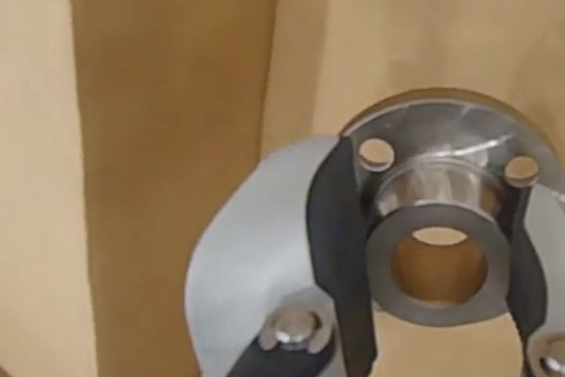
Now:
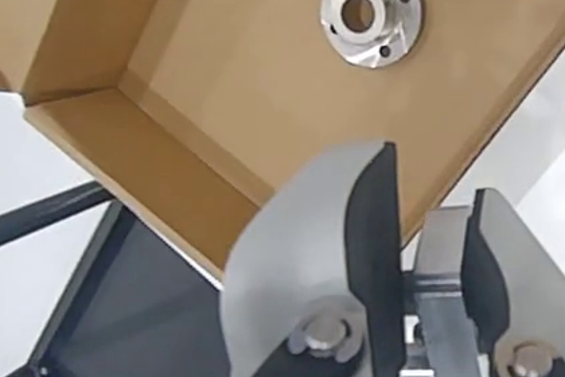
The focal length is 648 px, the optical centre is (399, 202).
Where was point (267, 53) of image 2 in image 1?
hidden
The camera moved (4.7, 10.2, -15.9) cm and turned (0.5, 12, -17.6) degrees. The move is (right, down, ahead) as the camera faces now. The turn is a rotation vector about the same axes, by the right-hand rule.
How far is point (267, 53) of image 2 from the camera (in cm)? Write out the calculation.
Same point in image 1: hidden, so can't triangulate
Estimated depth ≈ 35.9 cm
